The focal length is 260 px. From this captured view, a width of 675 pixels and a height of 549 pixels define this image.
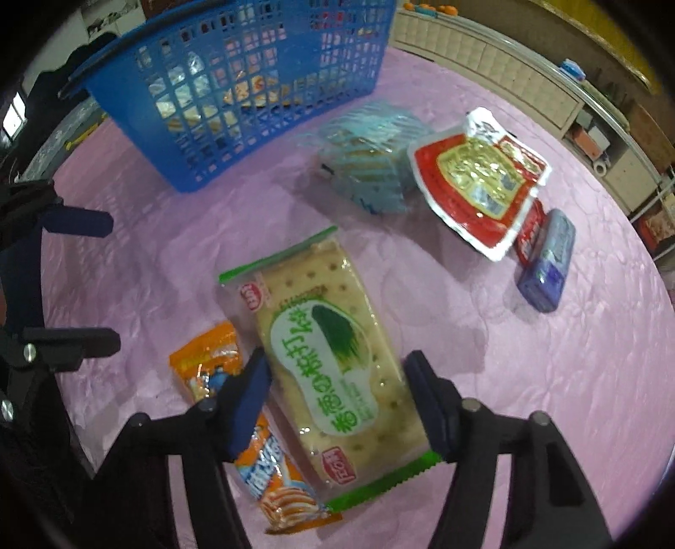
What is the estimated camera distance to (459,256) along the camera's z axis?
0.129 meters

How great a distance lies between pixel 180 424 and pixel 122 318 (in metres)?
0.098

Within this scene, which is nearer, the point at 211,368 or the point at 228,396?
the point at 228,396

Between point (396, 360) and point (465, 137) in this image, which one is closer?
point (396, 360)

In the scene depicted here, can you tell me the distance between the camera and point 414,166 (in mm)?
117

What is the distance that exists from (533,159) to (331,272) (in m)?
0.174

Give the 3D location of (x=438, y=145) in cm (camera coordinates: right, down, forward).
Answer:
(5.5, -7.9, 12.0)

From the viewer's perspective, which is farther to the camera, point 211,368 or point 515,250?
point 515,250

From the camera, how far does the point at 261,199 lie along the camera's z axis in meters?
0.141

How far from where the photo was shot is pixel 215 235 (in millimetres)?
132

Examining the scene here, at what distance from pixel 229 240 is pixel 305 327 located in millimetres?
67

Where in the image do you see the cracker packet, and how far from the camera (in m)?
(333, 359), 0.104 m

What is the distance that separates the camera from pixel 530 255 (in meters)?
0.128

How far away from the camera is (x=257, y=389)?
0.305 ft

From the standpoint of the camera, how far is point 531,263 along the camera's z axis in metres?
0.123

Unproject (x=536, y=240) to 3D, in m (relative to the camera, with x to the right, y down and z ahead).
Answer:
(0.127, -0.030, 0.129)

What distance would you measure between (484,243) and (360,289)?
66 mm

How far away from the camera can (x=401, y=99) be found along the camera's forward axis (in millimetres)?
185
